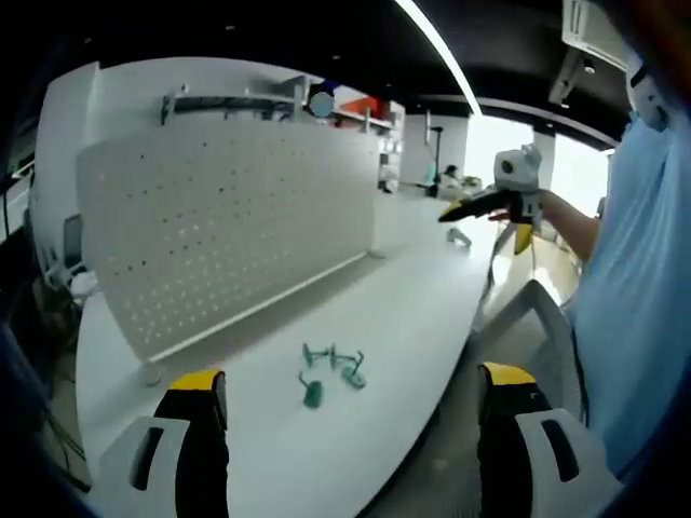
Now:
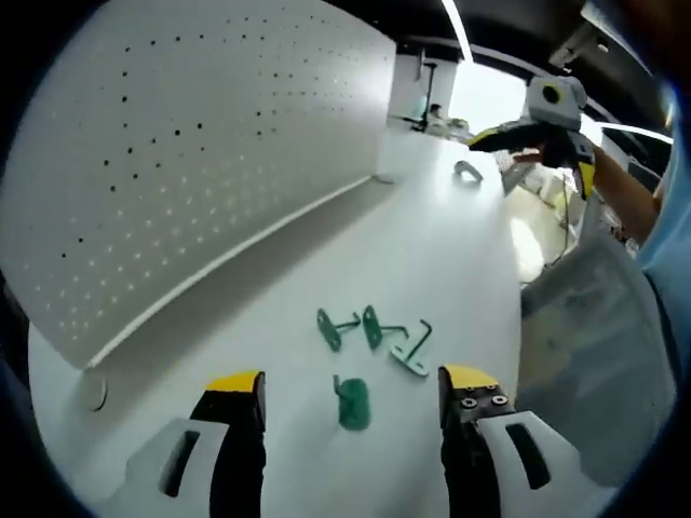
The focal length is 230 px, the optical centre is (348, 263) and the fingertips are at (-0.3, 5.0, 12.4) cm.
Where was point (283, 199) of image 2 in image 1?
[292, 273]
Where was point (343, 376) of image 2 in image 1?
[309, 378]
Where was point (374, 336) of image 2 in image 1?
[333, 361]
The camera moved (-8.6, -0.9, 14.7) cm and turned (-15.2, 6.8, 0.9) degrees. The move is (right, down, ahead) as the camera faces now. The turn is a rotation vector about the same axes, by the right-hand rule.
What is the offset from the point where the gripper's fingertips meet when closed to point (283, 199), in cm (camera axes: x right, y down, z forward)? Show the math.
In image 1: (292, 273)
Lens distortion: too large to triangulate
Depth by eye ≈ 32.7 cm
Right of the camera ≈ -9.8 cm
Down from the camera ≈ -9.7 cm
From the fingertips = (right, down, depth) − fingertips = (-9.8, -9.7, 32.7) − (-0.3, 5.0, 12.4) = (-9.5, -14.7, 20.3) cm
Would the fingertips close on that exact spot? no
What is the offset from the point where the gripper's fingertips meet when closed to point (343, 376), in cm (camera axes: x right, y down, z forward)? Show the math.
In image 1: (309, 378)
Lens distortion: too large to triangulate
Depth by eye ≈ 18.1 cm
Right of the camera ≈ -0.5 cm
Down from the camera ≈ 9.8 cm
From the fingertips = (right, down, depth) − fingertips = (-0.5, 9.8, 18.1) − (-0.3, 5.0, 12.4) = (-0.2, 4.8, 5.7) cm
Would the fingertips close on that exact spot? no
